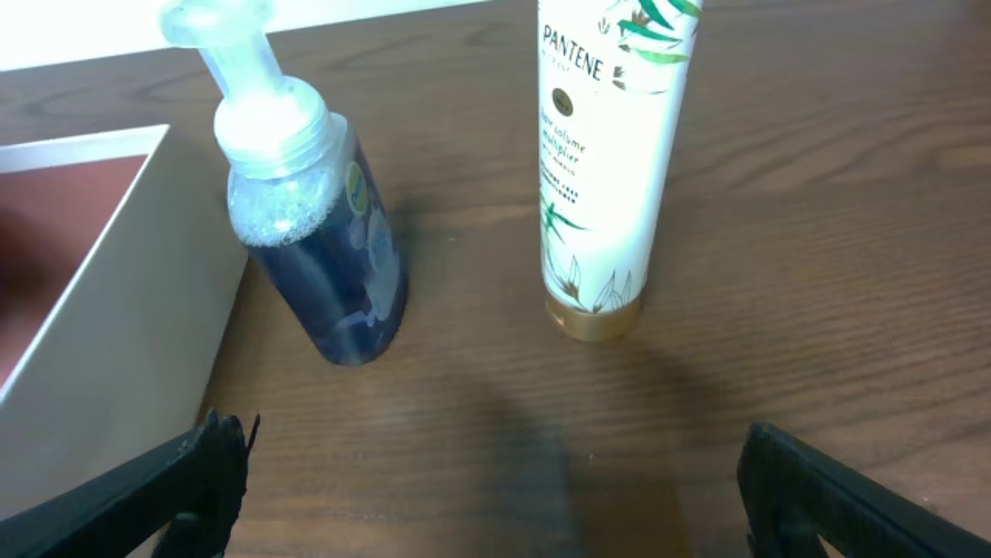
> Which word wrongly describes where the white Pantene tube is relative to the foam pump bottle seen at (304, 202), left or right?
Left
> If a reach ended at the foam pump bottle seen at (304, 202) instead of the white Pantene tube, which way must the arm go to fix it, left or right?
Right
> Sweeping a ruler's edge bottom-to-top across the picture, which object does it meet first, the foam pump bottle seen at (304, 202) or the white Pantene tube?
The foam pump bottle
